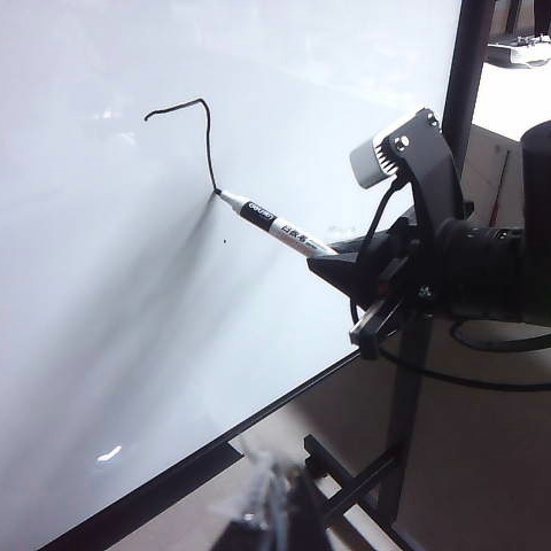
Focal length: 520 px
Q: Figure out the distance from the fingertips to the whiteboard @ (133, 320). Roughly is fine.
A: About 0.36m from the whiteboard @ (133, 320).
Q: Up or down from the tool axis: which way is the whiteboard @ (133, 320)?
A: Move the gripper down.
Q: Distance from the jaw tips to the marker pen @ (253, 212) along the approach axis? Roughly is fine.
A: Estimated 0.31m.
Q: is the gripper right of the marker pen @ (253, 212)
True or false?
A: true
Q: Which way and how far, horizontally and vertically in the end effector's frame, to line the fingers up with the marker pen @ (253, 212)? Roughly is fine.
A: Shift 0.06m left and 0.07m down.
